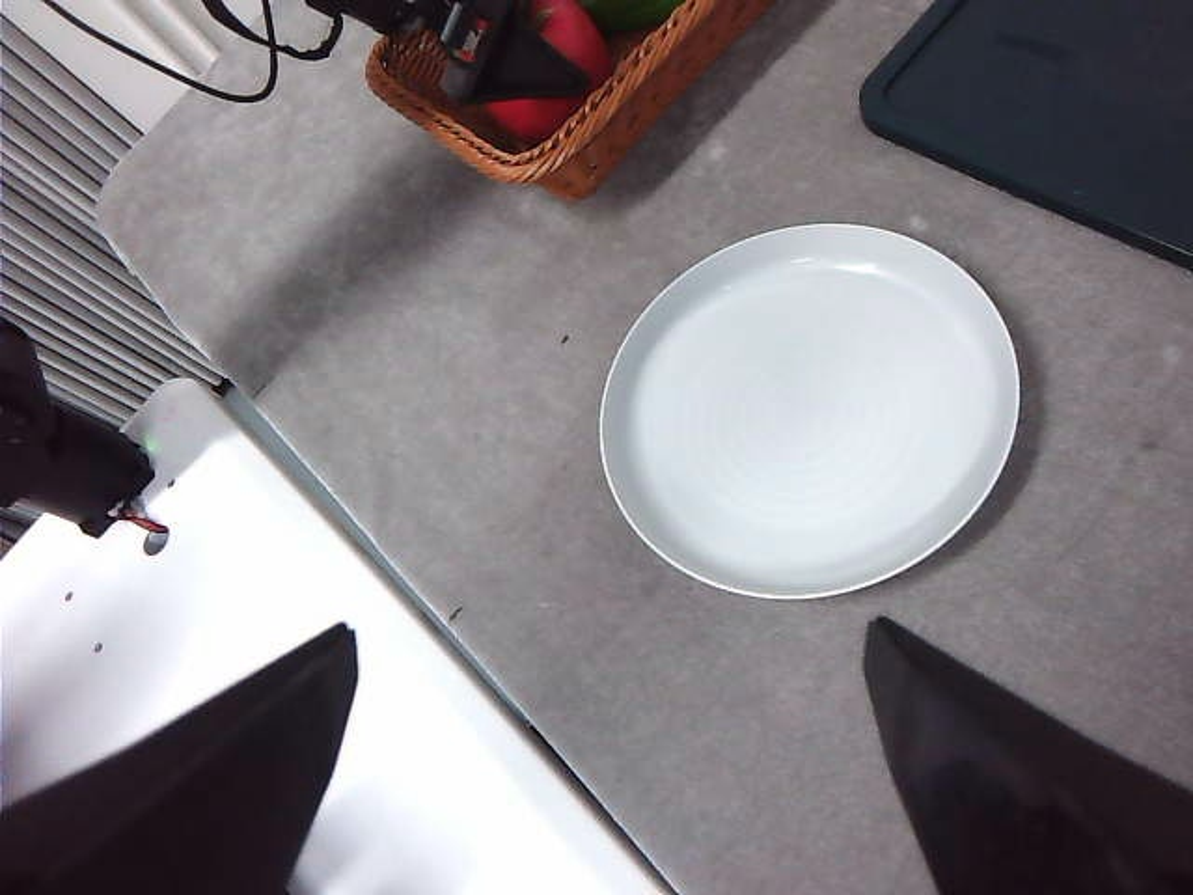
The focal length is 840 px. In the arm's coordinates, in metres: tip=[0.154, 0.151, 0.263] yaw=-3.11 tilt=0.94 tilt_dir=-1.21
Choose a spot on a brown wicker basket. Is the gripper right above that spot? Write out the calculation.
Brown wicker basket: at (660, 60)
Spot straight below the gripper: (865, 810)
Offset right in the image ≈ -0.045 m
Offset up in the image ≈ 0.351 m
Image right, in the arm's axes = (cos(yaw), sin(yaw)) = (cos(-3.11), sin(-3.11)) = (-1.000, -0.032)
Image up, in the arm's axes = (-sin(yaw), cos(yaw)) = (0.032, -1.000)
Move = offset right × image right + offset up × image up = -0.045 × (-1.000, -0.032) + 0.351 × (0.032, -1.000) = (0.056, -0.350) m
Goal = tip + move = (0.154, 0.151) + (0.056, -0.350) = (0.210, -0.199) m
Length of the move = √(0.056² + (-0.350)²) = 0.354 m
Lined up (within 0.02 m)? 0.354 ≥ 0.02, so no
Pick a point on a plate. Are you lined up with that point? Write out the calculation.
Plate: at (809, 405)
Spot straight below the gripper: (865, 810)
Offset right in the image ≈ 0.000 m
Offset up in the image ≈ 0.171 m
Image right, in the arm's axes = (cos(yaw), sin(yaw)) = (cos(-3.11), sin(-3.11)) = (-1.000, -0.032)
Image up, in the arm's axes = (-sin(yaw), cos(yaw)) = (0.032, -1.000)
Move = offset right × image right + offset up × image up = 0.000 × (-1.000, -0.032) + 0.171 × (0.032, -1.000) = (0.005, -0.171) m
Goal = tip + move = (0.154, 0.151) + (0.005, -0.171) = (0.159, -0.020) m
Length of the move = √(0.005² + (-0.171)²) = 0.171 m
Lined up (within 0.02 m)? 0.171 ≥ 0.02, so no
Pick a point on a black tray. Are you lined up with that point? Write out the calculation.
Black tray: at (1057, 101)
Spot straight below the gripper: (865, 810)
Offset right in the image ≈ 0.133 m
Offset up in the image ≈ 0.306 m
Image right, in the arm's axes = (cos(yaw), sin(yaw)) = (cos(-3.11), sin(-3.11)) = (-1.000, -0.032)
Image up, in the arm's axes = (-sin(yaw), cos(yaw)) = (0.032, -1.000)
Move = offset right × image right + offset up × image up = 0.133 × (-1.000, -0.032) + 0.306 × (0.032, -1.000) = (-0.123, -0.310) m
Goal = tip + move = (0.154, 0.151) + (-0.123, -0.310) = (0.031, -0.159) m
Length of the move = √((-0.123)² + (-0.310)²) = 0.334 m
Lined up (within 0.02 m)? 0.334 ≥ 0.02, so no
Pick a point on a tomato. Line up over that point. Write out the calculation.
Tomato: at (532, 120)
Spot straight below the gripper: (865, 810)
Offset right in the image ≈ -0.124 m
Offset up in the image ≈ 0.353 m
Image right, in the arm's axes = (cos(yaw), sin(yaw)) = (cos(-3.11), sin(-3.11)) = (-1.000, -0.032)
Image up, in the arm's axes = (-sin(yaw), cos(yaw)) = (0.032, -1.000)
Move = offset right × image right + offset up × image up = -0.124 × (-1.000, -0.032) + 0.353 × (0.032, -1.000) = (0.135, -0.349) m
Goal = tip + move = (0.154, 0.151) + (0.135, -0.349) = (0.289, -0.198) m
Length of the move = √(0.135² + (-0.349)²) = 0.374 m
Lined up before the move (within 0.02 m)? 0.374 ≥ 0.02, so no
